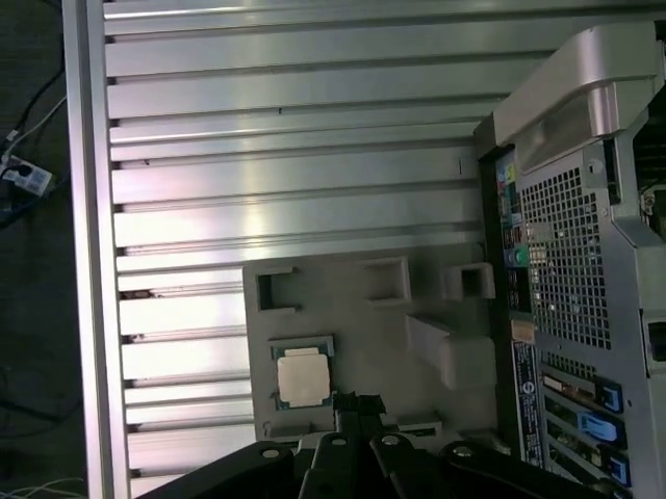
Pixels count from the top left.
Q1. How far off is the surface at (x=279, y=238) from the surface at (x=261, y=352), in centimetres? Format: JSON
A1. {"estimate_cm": 10}

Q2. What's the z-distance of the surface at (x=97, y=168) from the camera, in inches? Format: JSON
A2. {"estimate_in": 15}

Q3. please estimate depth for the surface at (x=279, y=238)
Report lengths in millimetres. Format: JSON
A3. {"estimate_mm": 375}

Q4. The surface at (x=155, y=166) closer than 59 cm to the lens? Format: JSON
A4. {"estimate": true}

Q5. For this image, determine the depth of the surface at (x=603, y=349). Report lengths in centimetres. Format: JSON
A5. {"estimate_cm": 24}

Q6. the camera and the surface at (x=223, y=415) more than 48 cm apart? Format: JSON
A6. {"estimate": false}

